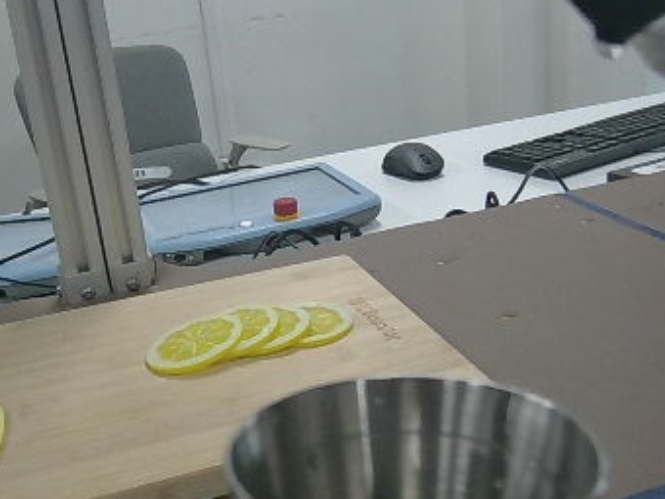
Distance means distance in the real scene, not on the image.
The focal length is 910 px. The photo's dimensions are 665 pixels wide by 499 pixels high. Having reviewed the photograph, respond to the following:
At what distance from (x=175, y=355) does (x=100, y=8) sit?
24.4 centimetres

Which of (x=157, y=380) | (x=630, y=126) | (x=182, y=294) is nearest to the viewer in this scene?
(x=157, y=380)

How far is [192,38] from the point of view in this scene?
2559mm

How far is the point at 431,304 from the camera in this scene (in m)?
0.613

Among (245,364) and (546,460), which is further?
(245,364)

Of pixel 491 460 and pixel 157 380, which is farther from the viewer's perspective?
pixel 157 380

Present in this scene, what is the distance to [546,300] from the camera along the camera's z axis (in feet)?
1.965

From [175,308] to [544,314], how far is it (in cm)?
24.0

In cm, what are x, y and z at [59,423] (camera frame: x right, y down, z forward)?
(-14.0, 9.0, 46.6)

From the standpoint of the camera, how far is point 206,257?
1033 mm

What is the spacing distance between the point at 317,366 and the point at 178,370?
0.077 metres

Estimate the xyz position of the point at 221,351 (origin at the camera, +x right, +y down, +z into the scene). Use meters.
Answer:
(-0.062, 0.057, 0.510)

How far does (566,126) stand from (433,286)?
0.923 meters

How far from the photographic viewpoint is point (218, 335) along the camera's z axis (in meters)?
0.530

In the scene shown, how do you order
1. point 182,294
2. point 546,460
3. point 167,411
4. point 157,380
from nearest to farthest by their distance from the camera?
1. point 546,460
2. point 167,411
3. point 157,380
4. point 182,294

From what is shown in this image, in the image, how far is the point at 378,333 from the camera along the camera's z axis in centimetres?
53.5

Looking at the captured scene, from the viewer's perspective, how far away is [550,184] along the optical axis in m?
1.204

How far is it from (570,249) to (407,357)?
0.235 meters

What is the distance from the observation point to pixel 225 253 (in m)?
1.038

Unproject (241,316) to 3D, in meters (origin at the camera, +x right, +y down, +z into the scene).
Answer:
(-0.055, 0.040, 0.549)

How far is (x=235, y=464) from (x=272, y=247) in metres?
0.934

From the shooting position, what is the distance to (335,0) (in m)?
2.681

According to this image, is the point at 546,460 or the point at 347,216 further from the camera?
the point at 347,216
